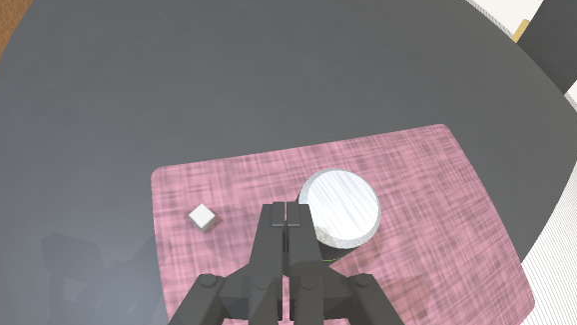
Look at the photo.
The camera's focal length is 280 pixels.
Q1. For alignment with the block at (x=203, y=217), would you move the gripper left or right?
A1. Left.

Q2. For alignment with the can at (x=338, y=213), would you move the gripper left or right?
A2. Right.

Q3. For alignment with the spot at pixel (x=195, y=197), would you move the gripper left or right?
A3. Left.

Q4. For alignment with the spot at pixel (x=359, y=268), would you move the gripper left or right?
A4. Right.

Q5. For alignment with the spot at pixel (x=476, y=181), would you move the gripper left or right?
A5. Right.

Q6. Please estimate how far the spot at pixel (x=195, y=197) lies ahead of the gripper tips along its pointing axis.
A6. 14.9 cm.

